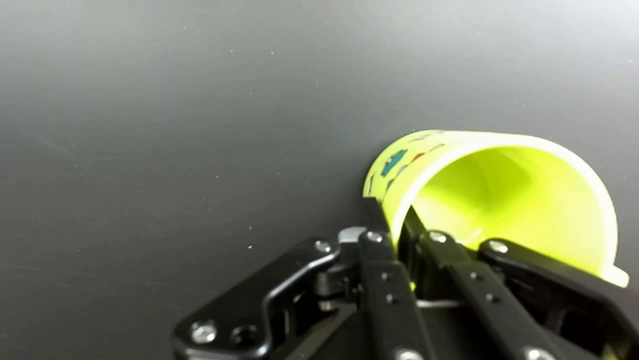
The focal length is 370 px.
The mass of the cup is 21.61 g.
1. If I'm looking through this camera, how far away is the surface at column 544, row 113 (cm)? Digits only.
22.7
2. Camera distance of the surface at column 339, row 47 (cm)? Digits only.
22.4
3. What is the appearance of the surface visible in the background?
A plain, dark grey surface
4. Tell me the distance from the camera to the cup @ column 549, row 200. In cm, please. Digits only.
17.2
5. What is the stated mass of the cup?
21.61 g
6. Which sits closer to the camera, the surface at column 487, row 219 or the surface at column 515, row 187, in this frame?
surface at column 515, row 187
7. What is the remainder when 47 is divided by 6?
The remainder is 5.
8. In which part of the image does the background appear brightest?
The upper right corner
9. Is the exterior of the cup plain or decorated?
Decorated with small coloured markings
